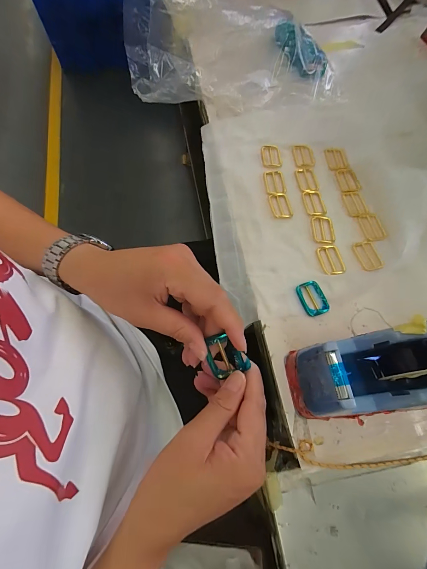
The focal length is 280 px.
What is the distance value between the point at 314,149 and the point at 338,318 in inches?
11.50

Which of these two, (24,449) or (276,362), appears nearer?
(24,449)

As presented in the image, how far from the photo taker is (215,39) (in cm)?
42.6

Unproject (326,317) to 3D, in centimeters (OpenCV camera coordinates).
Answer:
(14.2, 4.1, 35.6)

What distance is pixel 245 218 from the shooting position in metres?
0.41

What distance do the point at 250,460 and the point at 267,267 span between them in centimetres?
23.4

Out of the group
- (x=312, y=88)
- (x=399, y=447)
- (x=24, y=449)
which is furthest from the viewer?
(x=312, y=88)

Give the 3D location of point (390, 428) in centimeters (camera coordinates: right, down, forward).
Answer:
(19.0, 15.5, 30.5)

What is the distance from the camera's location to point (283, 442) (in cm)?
31.1

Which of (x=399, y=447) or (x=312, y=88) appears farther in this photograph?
(x=312, y=88)

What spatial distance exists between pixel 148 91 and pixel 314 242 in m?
0.40

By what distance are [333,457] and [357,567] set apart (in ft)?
0.29

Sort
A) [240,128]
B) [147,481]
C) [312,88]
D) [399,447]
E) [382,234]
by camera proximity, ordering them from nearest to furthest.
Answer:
1. [147,481]
2. [399,447]
3. [382,234]
4. [240,128]
5. [312,88]

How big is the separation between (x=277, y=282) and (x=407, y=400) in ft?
0.60

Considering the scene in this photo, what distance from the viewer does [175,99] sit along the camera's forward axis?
494mm

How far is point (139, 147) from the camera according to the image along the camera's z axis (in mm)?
2160

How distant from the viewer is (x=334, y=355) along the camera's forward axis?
0.25 meters

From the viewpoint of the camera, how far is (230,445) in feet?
0.71

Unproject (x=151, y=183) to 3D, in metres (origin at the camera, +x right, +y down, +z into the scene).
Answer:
(-0.524, -0.847, 2.376)

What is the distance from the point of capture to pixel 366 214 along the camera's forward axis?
41.8cm

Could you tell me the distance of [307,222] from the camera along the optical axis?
0.41 meters

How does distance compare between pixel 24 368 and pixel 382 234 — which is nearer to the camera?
pixel 24 368

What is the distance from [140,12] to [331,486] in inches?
28.01
